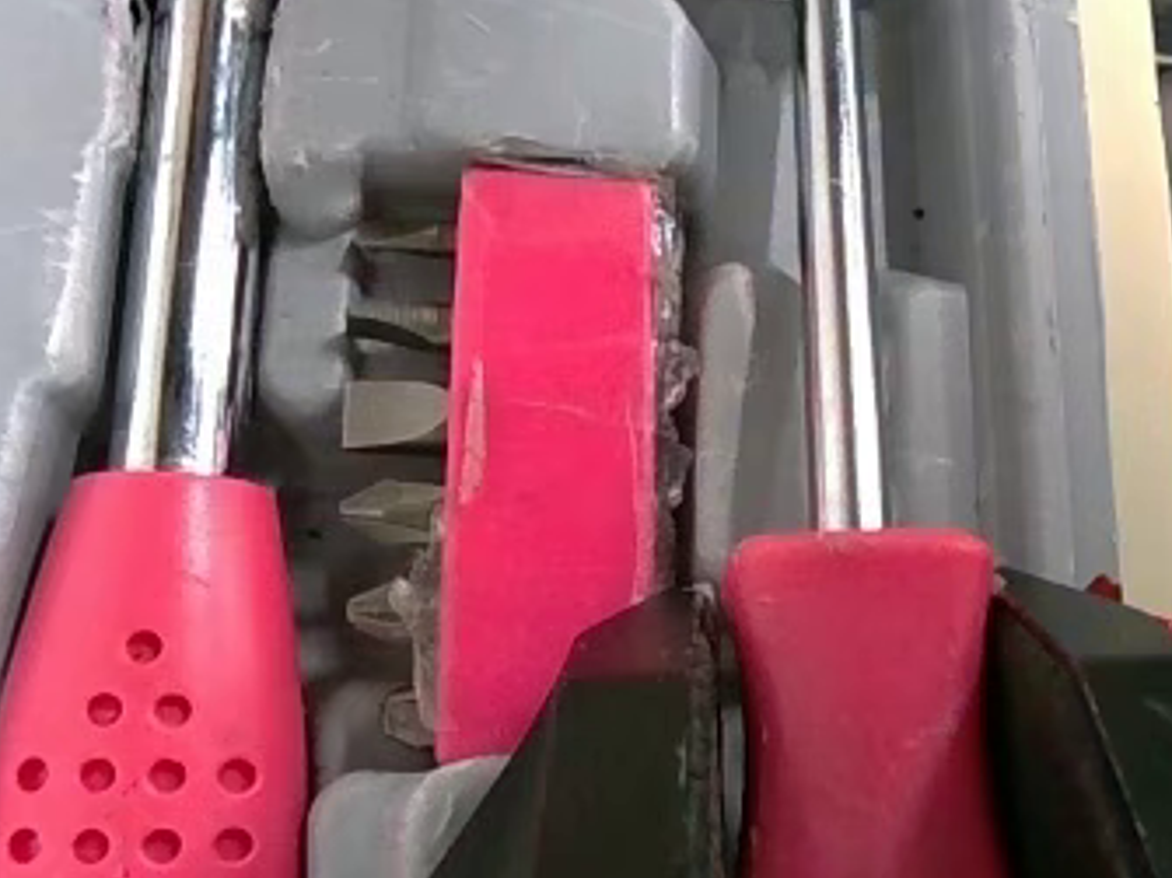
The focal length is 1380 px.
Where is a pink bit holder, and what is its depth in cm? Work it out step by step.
Position in the image: (558, 421)
Endpoints: (445, 459), (665, 475)
Size in the image = sqrt((665 - 445)^2 + (475 - 459)^2) = 221 px
Real size ≈ 1.7 cm
Distance = focal length * real size / size in the image = 1380 * 1.7 / 221 = 10.6 cm
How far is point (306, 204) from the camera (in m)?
0.11
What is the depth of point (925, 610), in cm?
8.8
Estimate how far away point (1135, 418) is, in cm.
13.2
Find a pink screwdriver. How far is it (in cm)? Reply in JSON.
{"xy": [820, 68], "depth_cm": 11.6}
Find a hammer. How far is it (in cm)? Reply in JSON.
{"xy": [124, 841], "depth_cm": 9.3}
